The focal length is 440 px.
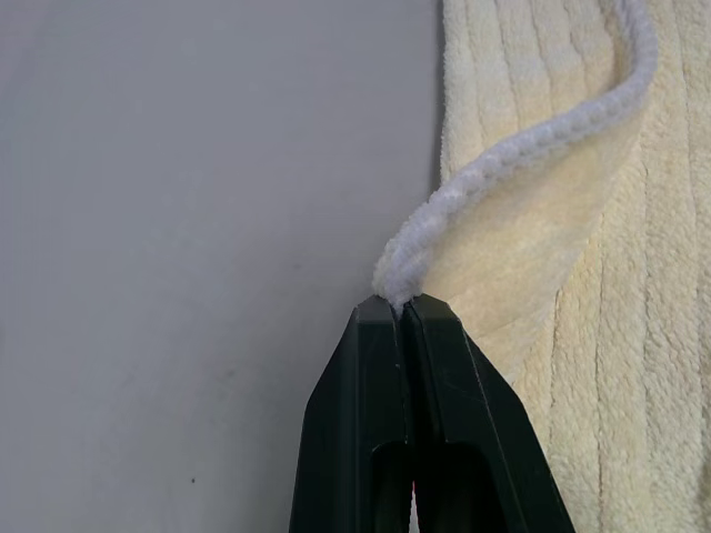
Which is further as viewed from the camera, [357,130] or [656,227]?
[357,130]

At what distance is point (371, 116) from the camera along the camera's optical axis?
20.3 cm

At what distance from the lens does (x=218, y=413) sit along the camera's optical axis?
0.601 feet

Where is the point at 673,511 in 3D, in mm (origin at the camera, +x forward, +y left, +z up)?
(104, -76, -58)

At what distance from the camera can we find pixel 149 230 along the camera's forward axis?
0.797 feet

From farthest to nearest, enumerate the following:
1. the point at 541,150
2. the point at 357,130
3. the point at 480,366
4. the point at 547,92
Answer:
1. the point at 357,130
2. the point at 547,92
3. the point at 541,150
4. the point at 480,366

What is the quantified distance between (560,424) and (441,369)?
6.8cm

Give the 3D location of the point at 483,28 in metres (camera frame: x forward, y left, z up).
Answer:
(0.181, -0.054, 0.101)

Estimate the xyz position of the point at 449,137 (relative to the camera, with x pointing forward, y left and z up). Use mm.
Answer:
(168, -36, 51)

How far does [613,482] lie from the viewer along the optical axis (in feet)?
0.353

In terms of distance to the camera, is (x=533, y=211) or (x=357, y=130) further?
(x=357, y=130)

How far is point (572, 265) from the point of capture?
0.125 metres

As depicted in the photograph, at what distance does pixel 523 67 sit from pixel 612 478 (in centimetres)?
13.8

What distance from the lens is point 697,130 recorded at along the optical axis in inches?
5.39

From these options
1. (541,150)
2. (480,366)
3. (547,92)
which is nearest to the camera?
(480,366)

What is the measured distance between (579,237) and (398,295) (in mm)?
69

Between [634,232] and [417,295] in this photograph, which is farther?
[634,232]

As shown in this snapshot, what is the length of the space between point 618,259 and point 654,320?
0.019m

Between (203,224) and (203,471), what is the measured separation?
11.7cm

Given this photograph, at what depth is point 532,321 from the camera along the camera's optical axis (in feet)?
0.393

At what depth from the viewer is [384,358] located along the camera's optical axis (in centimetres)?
6.9

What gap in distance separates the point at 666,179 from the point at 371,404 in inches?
4.96

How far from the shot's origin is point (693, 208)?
0.419ft
